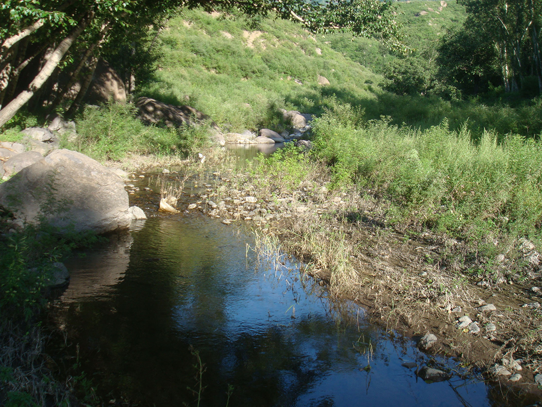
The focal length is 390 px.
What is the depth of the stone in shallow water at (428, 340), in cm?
398.4
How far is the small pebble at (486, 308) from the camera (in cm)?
449.6
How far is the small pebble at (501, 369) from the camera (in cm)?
354.7
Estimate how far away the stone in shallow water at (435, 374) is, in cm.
357.0
